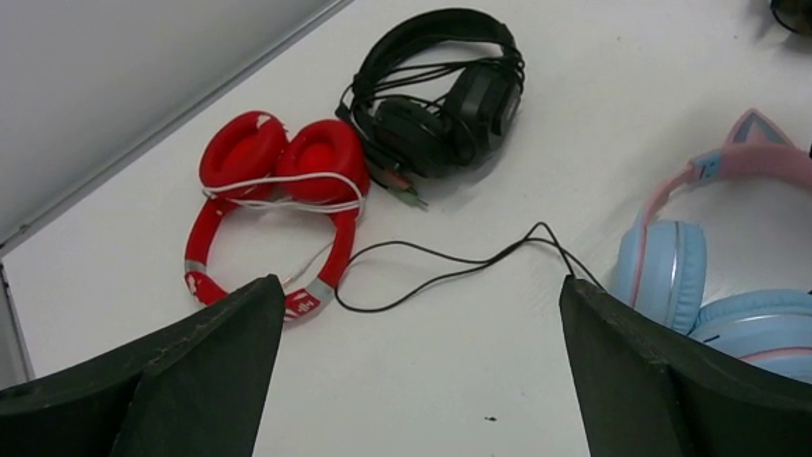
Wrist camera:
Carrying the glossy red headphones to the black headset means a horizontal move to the right in the frame.
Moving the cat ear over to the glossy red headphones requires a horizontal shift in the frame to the left.
